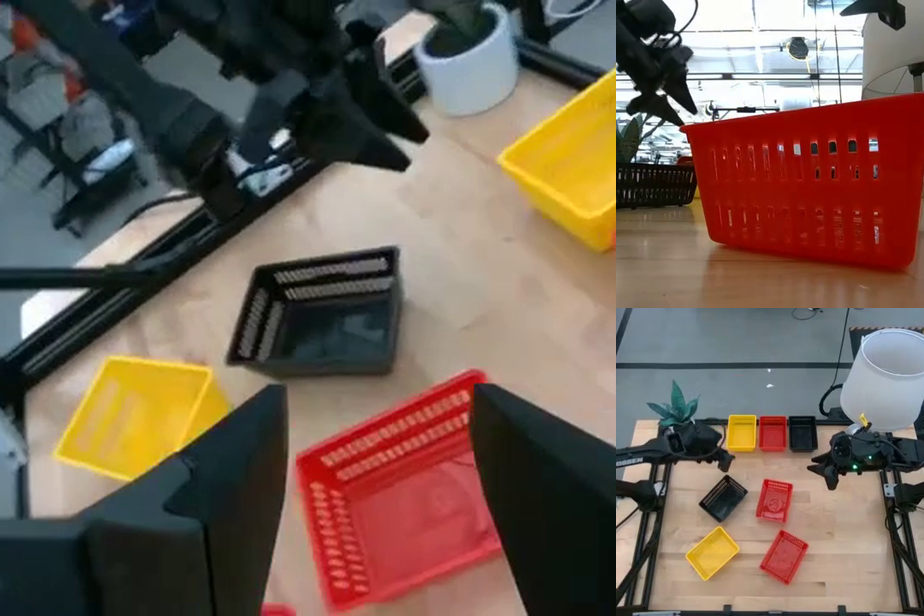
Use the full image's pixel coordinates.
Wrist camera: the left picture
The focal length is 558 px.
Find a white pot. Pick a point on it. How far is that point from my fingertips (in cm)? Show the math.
Where the fingertips would meet: at (379, 407), depth ~ 10.9 cm
White pot: at (471, 69), depth ~ 56.8 cm
Ahead = object depth - fingertip depth = 56.8 - 10.9 = 45.9 cm
Right of the fingertips ~ 13.9 cm
Down from the fingertips ~ -26.8 cm
Distance = sqrt(ahead**2 + right**2 + down**2) = sqrt(45.9**2 + 13.9**2 + (-26.8)**2) = 54.9 cm
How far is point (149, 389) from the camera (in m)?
0.573
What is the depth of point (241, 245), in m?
0.666
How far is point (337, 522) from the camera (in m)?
0.399
